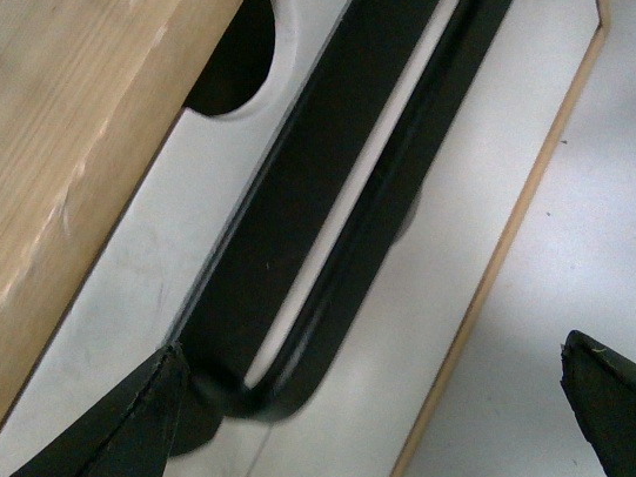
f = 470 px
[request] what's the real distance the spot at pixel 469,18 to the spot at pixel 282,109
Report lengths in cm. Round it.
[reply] 5cm
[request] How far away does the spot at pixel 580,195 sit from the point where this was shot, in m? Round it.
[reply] 0.24m
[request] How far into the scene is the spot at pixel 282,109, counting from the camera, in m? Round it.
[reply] 0.12m
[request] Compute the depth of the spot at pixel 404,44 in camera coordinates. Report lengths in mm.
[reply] 127mm
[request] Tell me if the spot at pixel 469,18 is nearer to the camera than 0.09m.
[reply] no
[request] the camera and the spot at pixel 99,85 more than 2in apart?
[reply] yes
